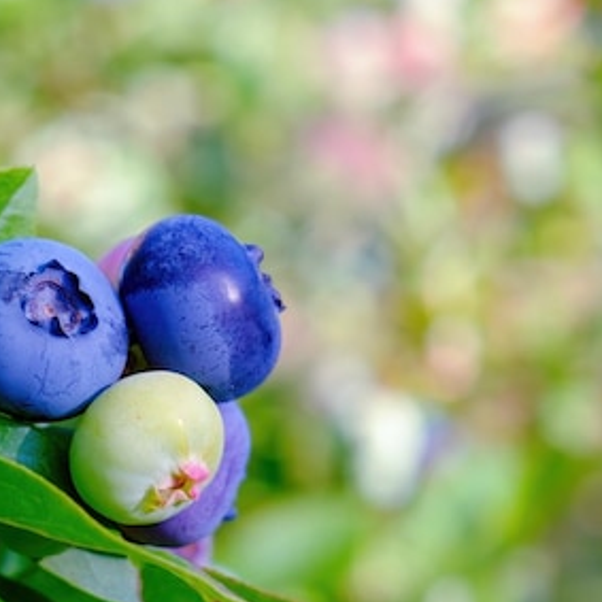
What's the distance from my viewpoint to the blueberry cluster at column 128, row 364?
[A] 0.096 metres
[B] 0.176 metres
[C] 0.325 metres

B

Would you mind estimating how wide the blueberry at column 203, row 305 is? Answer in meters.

0.015 metres

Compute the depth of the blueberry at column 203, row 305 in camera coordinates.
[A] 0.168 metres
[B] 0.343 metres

A

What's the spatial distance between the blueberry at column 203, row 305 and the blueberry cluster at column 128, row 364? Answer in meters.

0.012 metres

